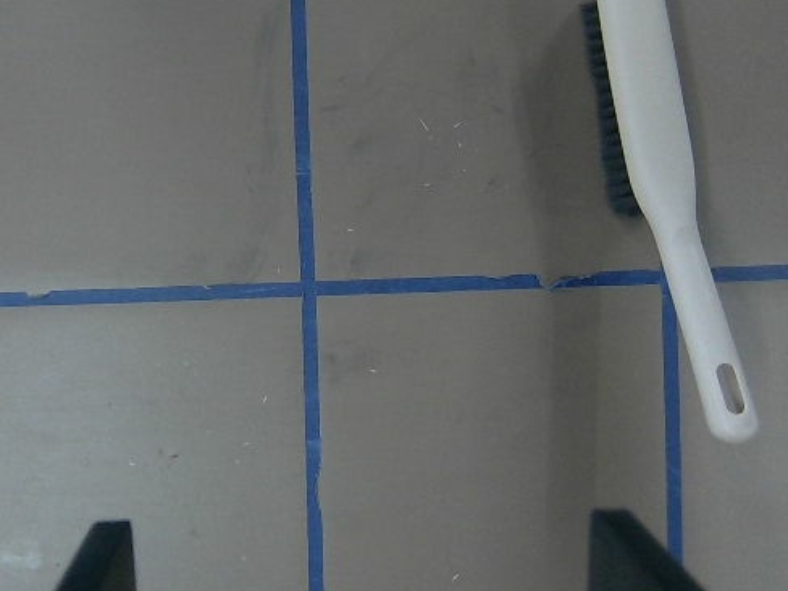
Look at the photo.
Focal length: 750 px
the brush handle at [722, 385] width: 2.4 centimeters.
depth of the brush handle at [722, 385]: 41.1 centimeters.
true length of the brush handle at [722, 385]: 12.1 centimeters.
